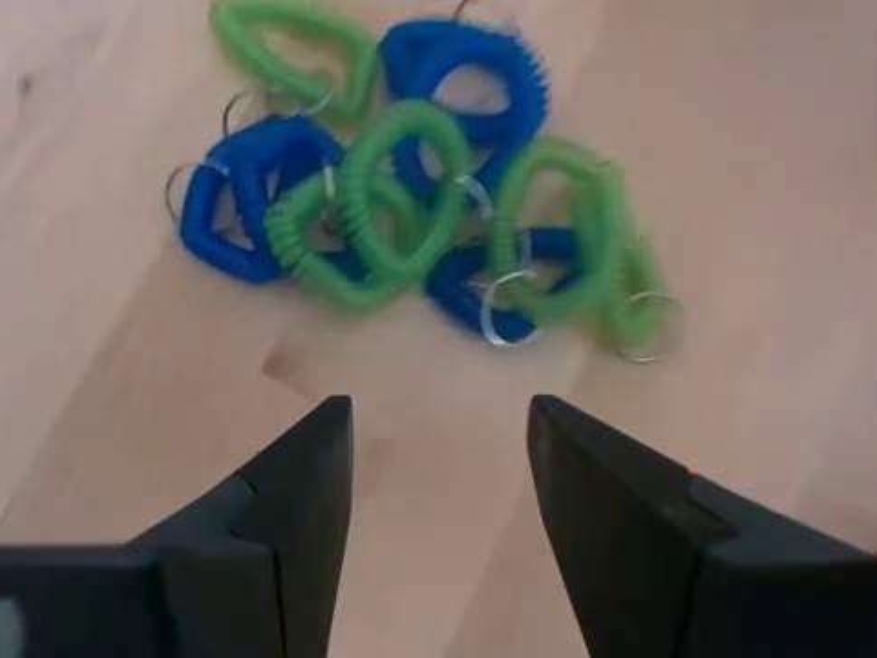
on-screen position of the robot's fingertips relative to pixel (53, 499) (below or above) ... above
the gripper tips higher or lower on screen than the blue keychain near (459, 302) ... lower
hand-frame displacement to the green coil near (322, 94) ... left by 2.8 cm, up by 6.0 cm and forward by 11.0 cm
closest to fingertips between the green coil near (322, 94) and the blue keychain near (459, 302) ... the blue keychain
